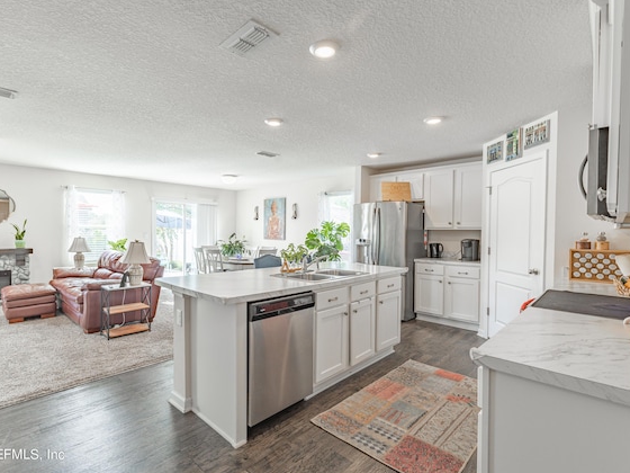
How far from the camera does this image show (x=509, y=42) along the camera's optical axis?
197 centimetres

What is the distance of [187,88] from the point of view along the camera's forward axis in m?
2.54

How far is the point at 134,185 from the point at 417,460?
718 cm

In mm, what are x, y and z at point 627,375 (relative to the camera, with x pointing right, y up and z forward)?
(823, -367, 902)

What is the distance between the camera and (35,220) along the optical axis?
5743mm

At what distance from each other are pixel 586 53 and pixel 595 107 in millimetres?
1487

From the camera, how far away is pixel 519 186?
3.64 m

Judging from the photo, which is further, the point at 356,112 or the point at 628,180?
the point at 356,112

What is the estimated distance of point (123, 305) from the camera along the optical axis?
4.04 m

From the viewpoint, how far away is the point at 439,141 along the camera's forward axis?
4.10m

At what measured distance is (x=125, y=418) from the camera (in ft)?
7.23

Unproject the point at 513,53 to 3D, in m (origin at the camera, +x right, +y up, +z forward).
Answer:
(1.24, 1.15, 2.10)

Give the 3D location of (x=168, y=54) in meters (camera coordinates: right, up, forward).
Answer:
(-0.94, 1.16, 2.05)

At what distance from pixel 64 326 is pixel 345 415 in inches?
157

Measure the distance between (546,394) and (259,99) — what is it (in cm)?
270

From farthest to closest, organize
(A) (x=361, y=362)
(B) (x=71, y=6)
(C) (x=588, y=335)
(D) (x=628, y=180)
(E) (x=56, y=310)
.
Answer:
(E) (x=56, y=310) → (A) (x=361, y=362) → (B) (x=71, y=6) → (C) (x=588, y=335) → (D) (x=628, y=180)

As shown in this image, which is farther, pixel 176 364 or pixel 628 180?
pixel 176 364

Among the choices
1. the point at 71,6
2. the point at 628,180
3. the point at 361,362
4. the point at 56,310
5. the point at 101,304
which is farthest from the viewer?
the point at 56,310

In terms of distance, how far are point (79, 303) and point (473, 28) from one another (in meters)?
4.91

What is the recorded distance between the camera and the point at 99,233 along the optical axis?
21.3 feet

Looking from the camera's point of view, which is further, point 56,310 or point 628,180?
point 56,310

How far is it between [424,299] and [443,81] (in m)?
3.20

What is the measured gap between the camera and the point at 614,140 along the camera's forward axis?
2.37 feet
